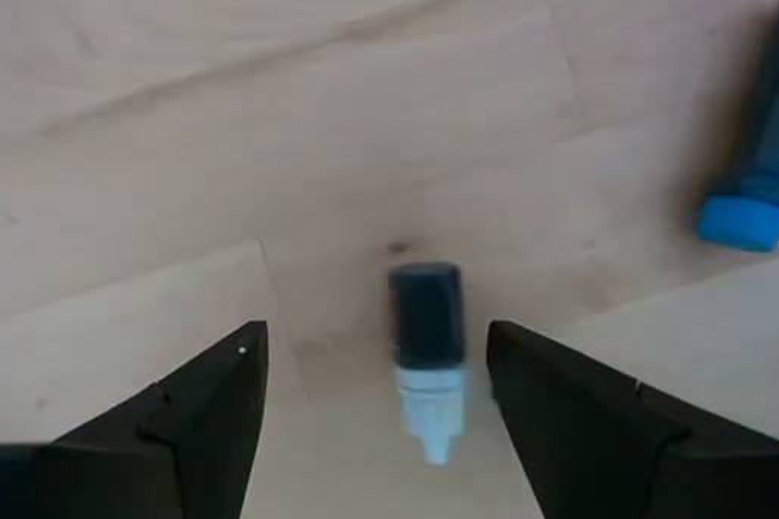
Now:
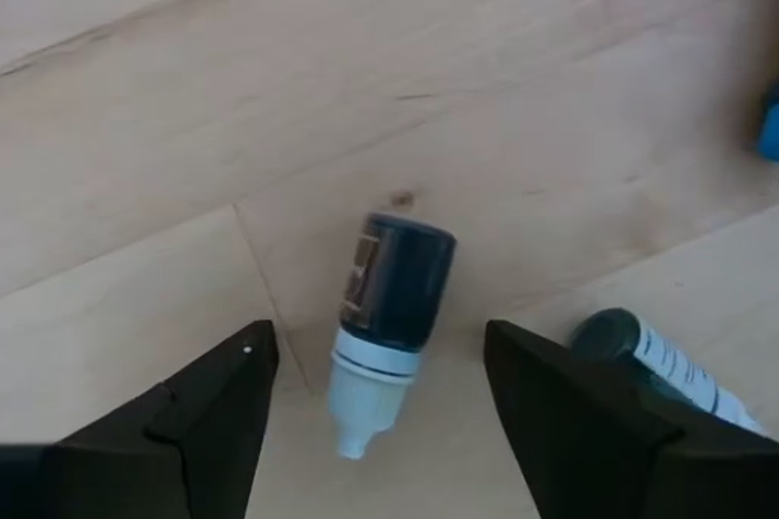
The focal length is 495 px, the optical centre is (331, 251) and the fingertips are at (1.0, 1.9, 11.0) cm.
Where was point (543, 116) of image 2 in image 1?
[521, 187]
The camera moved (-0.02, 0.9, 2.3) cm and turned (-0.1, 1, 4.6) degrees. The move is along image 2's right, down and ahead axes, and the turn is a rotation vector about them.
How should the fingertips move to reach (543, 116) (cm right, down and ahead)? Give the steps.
Match in image 1: (521, 187)
Lens distortion: small
With the camera's turn undone = (521, 187) rotated by (0.1, -1, -4.6) degrees = (505, 172)
Parallax in y = 172 − 116 = 56 px
Pixels from centre = 172 − 251 = -79 px
Depth = (focal length × move down − pixels from centre × move ahead) ÷ parallax = (495 × 0.9 − (-79) × 2.3) ÷ 56 = (445.5 − (-181.7)) ÷ 56 = 627.2 ÷ 56 = 11.2 cm
Right of the camera = (x − centre x) × depth ÷ focal length = (543 − 331) × 11.2 ÷ 495 = 4.8 cm
Down from the camera = (y − centre y) × depth ÷ focal length = (116 − 251) × 11.2 ÷ 495 = -3.1 cm
Offset = (right, down, depth) − fingertips = (4.8, -3.1, 11.2) − (1.0, 1.9, 11.0) = (3.8, -5.0, 0.2) cm
Would closing now pinch that exact spot? no
